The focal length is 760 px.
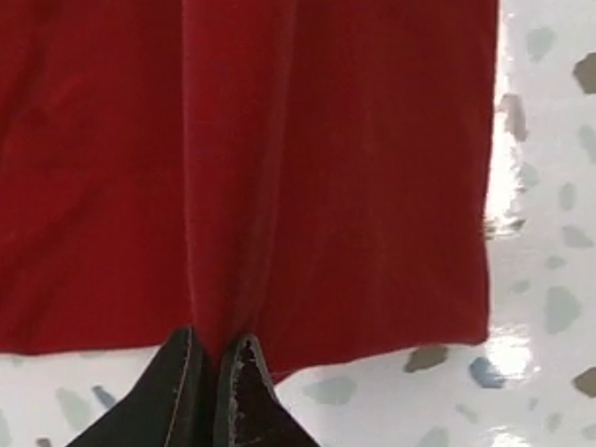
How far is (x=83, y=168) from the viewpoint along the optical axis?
0.316m

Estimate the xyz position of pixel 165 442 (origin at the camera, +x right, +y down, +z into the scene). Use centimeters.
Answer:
(-1.6, 2.6, 9.0)

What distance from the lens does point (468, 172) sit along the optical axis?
316 mm

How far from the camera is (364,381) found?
1.050ft

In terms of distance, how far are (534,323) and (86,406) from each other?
19.1 cm

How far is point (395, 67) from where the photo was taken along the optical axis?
1.016 feet

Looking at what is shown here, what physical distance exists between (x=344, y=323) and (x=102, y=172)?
0.118 metres

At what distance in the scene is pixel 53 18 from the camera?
318 mm

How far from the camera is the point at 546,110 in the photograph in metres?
0.321

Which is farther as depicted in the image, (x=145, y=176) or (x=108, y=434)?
(x=145, y=176)

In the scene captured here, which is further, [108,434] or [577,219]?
[577,219]

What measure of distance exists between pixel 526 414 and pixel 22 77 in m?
0.255

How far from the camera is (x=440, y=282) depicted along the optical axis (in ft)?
1.029

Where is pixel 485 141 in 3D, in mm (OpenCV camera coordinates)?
(77, -34, 319)

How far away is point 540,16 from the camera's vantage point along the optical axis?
322mm

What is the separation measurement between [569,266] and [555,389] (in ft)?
0.167

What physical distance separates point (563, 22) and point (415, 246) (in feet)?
0.371

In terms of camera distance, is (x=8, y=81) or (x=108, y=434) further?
(x=8, y=81)

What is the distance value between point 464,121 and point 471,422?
0.124 metres

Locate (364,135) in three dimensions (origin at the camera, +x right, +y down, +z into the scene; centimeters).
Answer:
(2.6, -3.5, 30.6)

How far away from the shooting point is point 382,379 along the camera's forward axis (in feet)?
1.050
